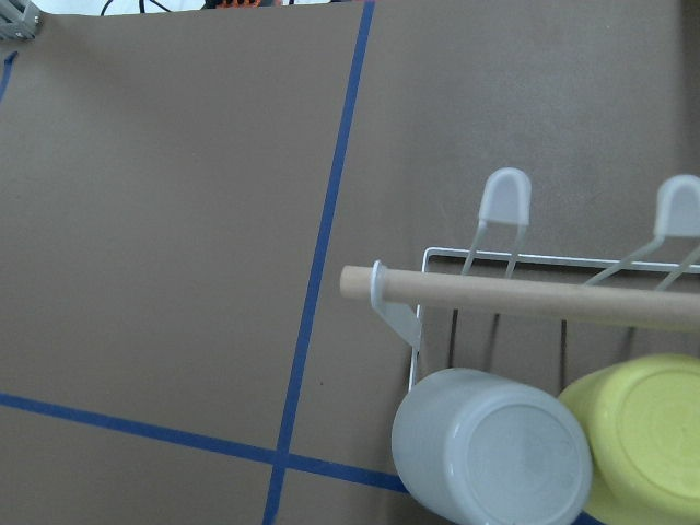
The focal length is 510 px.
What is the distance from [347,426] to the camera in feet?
1.179

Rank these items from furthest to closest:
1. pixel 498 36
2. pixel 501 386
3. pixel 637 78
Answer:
pixel 498 36 → pixel 637 78 → pixel 501 386

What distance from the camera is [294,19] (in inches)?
18.74

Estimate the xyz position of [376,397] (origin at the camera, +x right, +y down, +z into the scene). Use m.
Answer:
(0.018, 0.097, 0.360)

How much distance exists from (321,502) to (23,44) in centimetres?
57.0

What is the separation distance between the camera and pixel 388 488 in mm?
341

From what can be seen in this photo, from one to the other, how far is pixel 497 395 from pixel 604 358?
17.4 cm

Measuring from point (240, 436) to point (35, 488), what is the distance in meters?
0.181

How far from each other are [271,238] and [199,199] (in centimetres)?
8.2

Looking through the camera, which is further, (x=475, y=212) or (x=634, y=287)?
(x=475, y=212)

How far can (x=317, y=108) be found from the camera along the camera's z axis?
1.450 ft

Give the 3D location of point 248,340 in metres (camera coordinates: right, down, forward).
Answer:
(-0.080, 0.063, 0.396)

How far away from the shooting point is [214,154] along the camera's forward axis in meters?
0.455

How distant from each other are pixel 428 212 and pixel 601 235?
0.402 ft

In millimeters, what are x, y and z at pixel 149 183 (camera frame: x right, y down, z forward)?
(-185, -71, 463)

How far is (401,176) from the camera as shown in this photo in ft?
1.327

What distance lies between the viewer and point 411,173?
1.322 ft

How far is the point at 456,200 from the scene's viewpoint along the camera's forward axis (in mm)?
387

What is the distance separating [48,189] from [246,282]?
240 mm

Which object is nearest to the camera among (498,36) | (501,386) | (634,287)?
(501,386)

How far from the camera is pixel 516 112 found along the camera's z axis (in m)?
0.396

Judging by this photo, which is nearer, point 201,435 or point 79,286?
point 201,435
